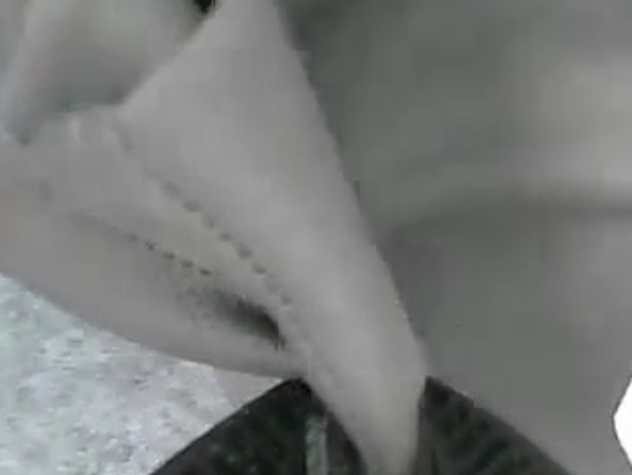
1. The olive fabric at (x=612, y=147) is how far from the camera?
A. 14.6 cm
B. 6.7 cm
A. 14.6 cm
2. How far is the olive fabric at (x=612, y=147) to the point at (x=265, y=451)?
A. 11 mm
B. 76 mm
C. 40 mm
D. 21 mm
B. 76 mm
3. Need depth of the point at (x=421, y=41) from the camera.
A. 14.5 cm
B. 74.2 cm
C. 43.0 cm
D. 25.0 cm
A. 14.5 cm
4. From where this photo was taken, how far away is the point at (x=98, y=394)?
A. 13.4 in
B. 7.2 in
B. 7.2 in
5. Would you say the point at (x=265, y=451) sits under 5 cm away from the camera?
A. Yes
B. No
B. No
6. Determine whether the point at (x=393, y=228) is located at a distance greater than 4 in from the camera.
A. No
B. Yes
B. Yes
